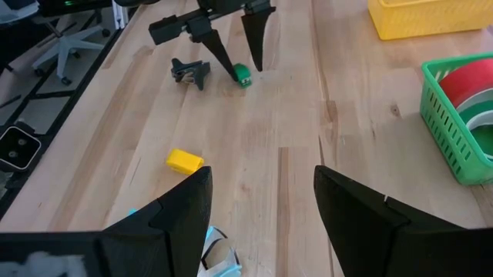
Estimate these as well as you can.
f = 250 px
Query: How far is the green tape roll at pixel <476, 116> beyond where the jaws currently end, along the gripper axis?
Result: 4.2 inches
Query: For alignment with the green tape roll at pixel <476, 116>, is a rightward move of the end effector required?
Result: yep
